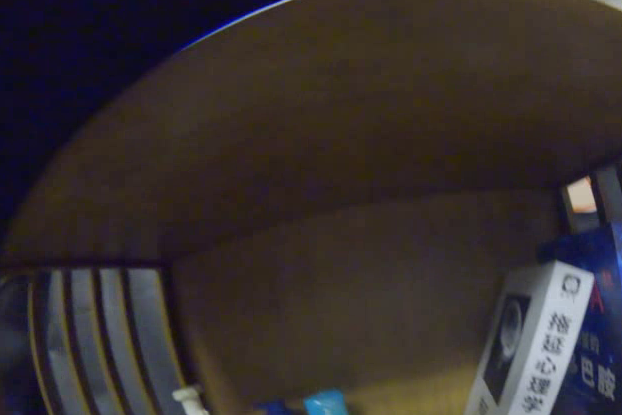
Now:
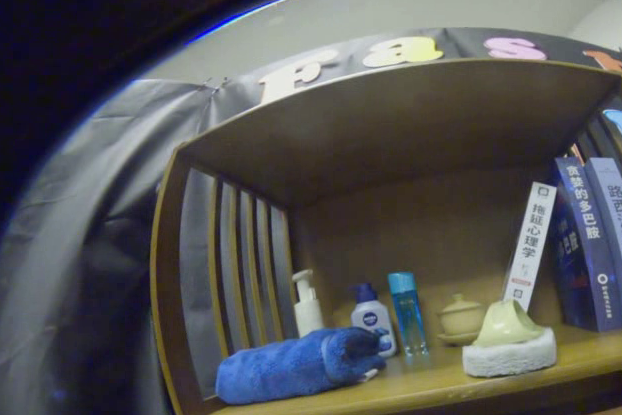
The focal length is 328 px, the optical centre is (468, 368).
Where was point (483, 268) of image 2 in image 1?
[445, 356]
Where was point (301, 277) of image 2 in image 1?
[188, 396]
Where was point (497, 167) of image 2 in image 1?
[474, 189]
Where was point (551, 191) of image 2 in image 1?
[585, 284]
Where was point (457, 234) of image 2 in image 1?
[406, 303]
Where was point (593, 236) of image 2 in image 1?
out of view
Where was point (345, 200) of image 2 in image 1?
[240, 245]
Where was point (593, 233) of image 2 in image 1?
out of view
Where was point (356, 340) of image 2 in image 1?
out of view
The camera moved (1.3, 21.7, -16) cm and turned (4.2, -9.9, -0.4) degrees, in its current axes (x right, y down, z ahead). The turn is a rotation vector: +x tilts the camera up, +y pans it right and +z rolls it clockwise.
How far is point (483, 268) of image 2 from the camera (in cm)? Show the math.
In image 1: (445, 356)
Lens distortion: too large to triangulate
Estimated depth ≈ 56.2 cm
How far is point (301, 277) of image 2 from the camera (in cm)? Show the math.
In image 1: (188, 396)
Lens distortion: too large to triangulate
Estimated depth ≈ 45.8 cm
